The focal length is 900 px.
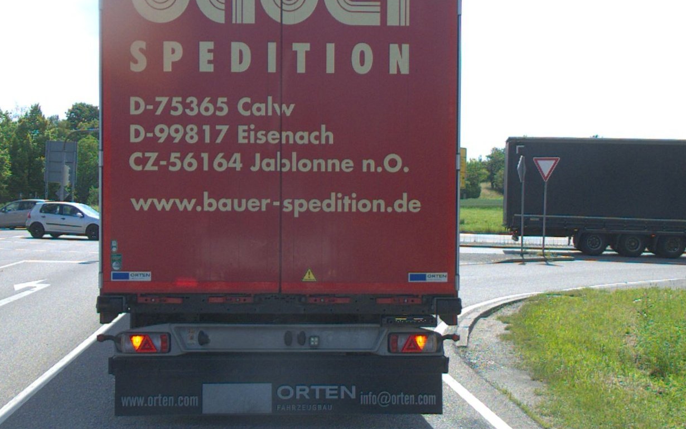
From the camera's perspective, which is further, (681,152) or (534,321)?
(681,152)

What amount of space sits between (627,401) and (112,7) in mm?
5024

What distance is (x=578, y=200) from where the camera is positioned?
32.7 m

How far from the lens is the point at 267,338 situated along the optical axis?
21.4ft

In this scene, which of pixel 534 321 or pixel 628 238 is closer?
pixel 534 321

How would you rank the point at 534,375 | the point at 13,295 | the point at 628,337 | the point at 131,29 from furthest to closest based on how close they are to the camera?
1. the point at 13,295
2. the point at 628,337
3. the point at 534,375
4. the point at 131,29

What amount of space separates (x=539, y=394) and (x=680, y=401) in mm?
1214

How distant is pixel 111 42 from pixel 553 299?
39.3 feet

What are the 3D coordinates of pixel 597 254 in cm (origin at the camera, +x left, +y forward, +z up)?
(-904, 3287, -135)

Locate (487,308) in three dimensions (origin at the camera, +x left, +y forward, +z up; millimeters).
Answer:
(-2222, 14139, -1379)

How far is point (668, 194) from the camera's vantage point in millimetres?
32366

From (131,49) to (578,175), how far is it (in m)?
28.3

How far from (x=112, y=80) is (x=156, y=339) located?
1.79m

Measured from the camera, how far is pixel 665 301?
16.0 metres

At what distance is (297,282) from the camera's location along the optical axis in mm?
6278

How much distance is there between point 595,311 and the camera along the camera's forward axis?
15.3m

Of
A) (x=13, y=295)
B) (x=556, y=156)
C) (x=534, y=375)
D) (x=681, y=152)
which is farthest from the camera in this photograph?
(x=681, y=152)

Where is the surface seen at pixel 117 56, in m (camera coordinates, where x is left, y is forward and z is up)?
(1.56, 6.15, 1.05)

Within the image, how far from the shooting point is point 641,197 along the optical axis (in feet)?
107

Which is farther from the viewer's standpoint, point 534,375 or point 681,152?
point 681,152

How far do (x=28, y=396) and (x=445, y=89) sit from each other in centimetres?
404

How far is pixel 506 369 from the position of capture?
9.49 metres

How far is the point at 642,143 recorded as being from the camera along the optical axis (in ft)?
106
